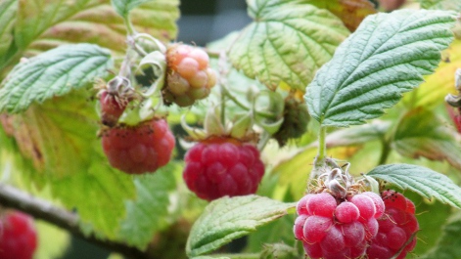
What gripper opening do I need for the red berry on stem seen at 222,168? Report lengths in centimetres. 1.7
